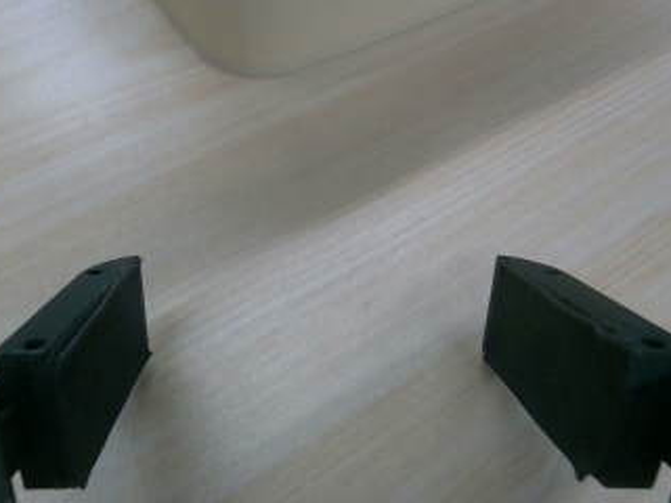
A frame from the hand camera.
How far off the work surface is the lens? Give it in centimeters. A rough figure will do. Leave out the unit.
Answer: 11
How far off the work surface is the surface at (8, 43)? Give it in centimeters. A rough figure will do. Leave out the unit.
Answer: 0
